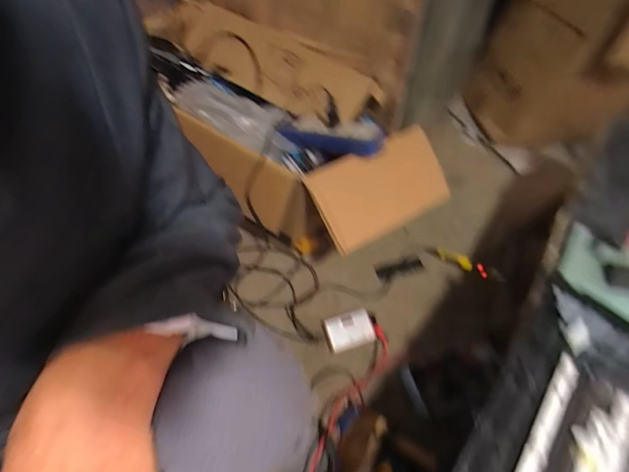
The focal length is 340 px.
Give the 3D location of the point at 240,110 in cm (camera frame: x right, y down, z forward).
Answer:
(-13.1, -22.0, 59.8)

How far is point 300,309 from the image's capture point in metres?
0.73

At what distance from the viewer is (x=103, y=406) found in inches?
7.44

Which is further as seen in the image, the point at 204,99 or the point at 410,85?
the point at 410,85

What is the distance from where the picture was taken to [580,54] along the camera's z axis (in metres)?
0.76

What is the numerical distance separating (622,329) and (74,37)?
0.62m

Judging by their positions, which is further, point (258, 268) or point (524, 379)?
point (258, 268)

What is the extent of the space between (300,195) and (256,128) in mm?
153

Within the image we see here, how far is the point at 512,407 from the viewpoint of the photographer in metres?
0.38

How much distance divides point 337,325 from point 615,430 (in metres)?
0.42

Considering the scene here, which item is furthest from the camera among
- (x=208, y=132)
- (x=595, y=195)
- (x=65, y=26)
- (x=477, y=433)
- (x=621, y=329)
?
(x=595, y=195)

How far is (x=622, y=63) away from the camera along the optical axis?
736 mm

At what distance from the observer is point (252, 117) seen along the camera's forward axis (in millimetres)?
603

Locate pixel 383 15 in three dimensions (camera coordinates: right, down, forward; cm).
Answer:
(11.0, -35.0, 54.0)

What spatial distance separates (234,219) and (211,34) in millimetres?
528

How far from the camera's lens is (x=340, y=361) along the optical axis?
691 millimetres

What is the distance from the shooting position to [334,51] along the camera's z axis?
2.098 feet

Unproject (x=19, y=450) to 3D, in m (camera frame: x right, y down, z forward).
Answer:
(-0.152, 0.110, 0.175)

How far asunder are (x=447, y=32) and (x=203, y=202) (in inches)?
25.74

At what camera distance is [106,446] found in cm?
18.5

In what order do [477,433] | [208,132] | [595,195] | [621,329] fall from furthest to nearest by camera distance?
[595,195], [208,132], [621,329], [477,433]

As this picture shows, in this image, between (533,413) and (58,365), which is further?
(533,413)

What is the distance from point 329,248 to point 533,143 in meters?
0.72
